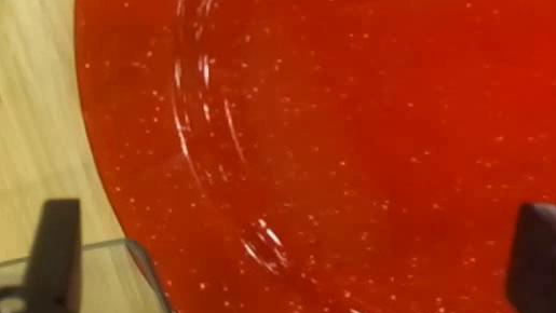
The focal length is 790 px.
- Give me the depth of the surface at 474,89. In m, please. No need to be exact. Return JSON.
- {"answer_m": 0.24}
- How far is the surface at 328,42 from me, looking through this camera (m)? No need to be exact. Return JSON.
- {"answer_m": 0.25}
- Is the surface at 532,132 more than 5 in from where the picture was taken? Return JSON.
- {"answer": true}
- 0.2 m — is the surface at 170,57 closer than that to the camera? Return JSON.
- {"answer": false}
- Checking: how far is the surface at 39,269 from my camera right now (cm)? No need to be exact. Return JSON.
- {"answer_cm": 12}
